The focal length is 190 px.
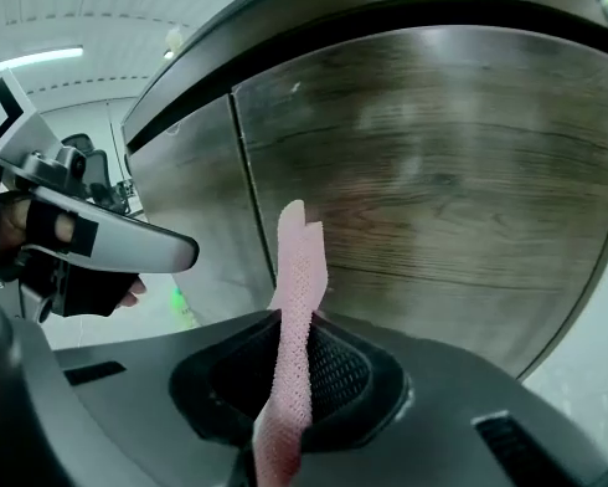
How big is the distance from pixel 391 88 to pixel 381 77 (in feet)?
0.036

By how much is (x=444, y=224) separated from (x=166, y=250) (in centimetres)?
20.1

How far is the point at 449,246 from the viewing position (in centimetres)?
13.7

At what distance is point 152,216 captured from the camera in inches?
14.30

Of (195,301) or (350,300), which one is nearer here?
(350,300)

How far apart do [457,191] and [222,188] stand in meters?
0.242

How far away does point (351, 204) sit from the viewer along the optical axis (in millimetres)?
159

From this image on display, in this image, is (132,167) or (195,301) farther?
(195,301)

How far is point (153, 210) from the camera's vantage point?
347mm

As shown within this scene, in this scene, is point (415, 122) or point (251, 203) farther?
point (251, 203)

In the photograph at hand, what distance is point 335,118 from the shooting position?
128 mm

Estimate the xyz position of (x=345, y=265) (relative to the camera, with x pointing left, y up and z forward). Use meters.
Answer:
(-0.043, -0.023, 0.194)

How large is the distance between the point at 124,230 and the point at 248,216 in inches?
5.76

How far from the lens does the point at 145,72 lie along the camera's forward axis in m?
2.093

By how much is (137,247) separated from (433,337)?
29.0 cm

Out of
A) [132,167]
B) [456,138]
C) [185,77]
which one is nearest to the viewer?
[456,138]

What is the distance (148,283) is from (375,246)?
4.470ft

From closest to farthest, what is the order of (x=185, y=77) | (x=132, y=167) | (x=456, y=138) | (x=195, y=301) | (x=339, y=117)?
1. (x=456, y=138)
2. (x=339, y=117)
3. (x=185, y=77)
4. (x=132, y=167)
5. (x=195, y=301)

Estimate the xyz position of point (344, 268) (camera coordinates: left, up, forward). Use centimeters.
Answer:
(-4.2, -2.7, 19.6)

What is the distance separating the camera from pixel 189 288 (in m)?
0.446

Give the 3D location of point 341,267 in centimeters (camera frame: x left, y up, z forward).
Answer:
(-4.0, -2.6, 19.8)

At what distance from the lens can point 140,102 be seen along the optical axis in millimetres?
209

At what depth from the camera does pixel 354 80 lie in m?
0.107
